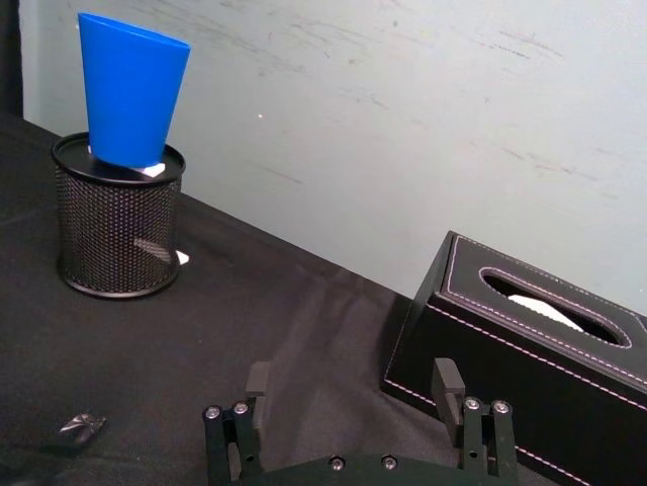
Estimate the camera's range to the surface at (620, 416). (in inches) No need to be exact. 9 in
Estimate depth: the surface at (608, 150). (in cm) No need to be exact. 57 cm
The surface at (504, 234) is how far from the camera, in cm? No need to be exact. 66 cm
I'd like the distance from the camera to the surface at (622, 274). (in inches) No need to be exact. 25 in
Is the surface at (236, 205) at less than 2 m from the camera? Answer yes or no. Yes
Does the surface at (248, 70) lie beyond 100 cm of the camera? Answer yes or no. No
